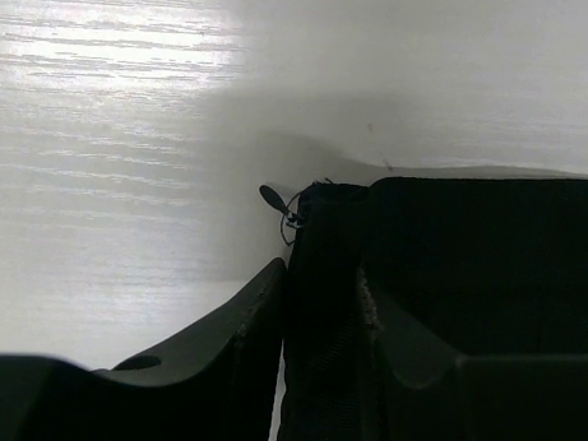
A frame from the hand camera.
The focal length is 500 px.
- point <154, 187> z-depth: 14.6 cm
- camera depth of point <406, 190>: 14.3 cm
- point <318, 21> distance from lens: 13.0 cm
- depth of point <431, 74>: 13.5 cm
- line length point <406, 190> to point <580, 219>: 5.6 cm
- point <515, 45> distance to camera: 13.2 cm
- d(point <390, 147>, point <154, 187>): 6.8 cm
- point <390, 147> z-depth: 14.2 cm
